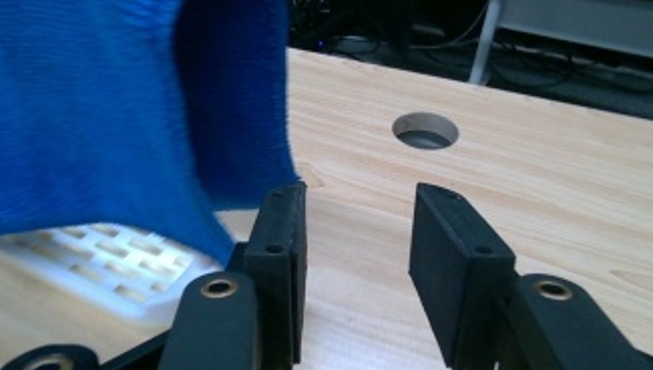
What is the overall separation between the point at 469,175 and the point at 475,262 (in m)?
0.229

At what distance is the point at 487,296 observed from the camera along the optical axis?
78mm

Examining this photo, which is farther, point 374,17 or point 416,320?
point 374,17

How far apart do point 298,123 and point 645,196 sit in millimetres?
241

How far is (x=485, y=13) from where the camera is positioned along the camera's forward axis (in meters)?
1.760

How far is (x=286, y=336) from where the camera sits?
79 mm

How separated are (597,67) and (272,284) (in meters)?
2.006

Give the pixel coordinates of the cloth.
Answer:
(69, 93)

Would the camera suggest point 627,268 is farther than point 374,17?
No

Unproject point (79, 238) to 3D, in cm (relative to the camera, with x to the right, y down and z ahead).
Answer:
(-13.7, 3.0, 23.8)

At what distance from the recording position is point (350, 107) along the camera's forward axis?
1.179 feet

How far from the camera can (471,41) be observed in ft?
5.906

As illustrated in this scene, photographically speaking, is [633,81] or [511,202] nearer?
[511,202]

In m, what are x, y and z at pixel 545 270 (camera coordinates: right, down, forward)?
(0.119, 0.046, 0.234)

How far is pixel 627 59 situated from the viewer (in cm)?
166.2

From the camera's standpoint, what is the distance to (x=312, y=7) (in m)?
1.718

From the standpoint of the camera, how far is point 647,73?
165.8 cm

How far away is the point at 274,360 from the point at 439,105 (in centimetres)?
31.2
